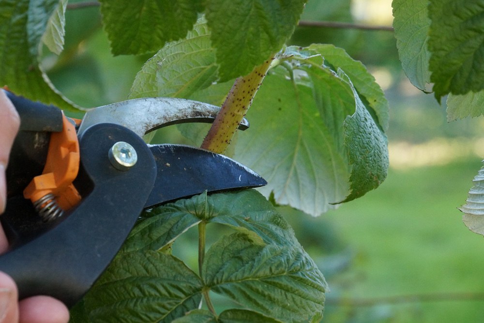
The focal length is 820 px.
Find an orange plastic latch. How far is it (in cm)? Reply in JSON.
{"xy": [58, 169], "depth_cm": 28.5}
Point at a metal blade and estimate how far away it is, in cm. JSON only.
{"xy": [151, 115], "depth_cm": 31.5}
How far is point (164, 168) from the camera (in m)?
0.32
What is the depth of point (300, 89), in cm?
39.4
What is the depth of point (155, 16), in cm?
26.8
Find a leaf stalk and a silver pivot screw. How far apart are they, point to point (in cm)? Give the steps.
Leaf stalk: at (234, 108), depth ≈ 32.7 cm
Silver pivot screw: at (122, 156), depth ≈ 29.1 cm
Difference across the image ≈ 4.4 cm
Depth difference = 32.7 − 29.1 = 3.6 cm
Straight-line distance = √(difference across the image² + depth difference²) = √(4.4² + 3.6²) = 5.7 cm
